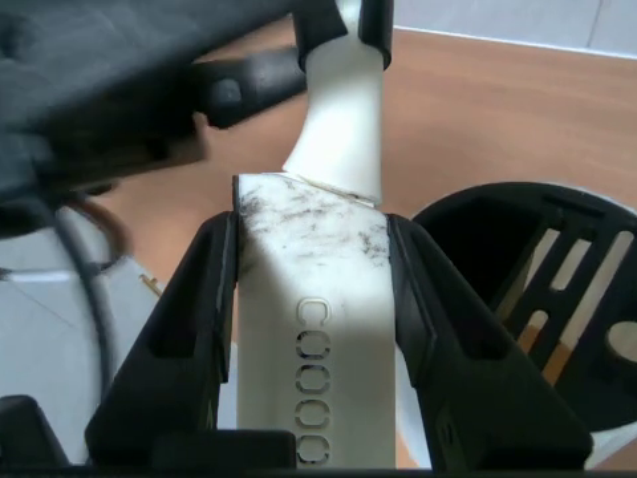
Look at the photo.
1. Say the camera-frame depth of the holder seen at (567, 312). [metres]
roughly 0.229 metres
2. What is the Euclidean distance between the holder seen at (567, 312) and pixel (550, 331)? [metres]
roughly 0.014 metres
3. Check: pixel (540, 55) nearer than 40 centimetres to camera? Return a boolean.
false
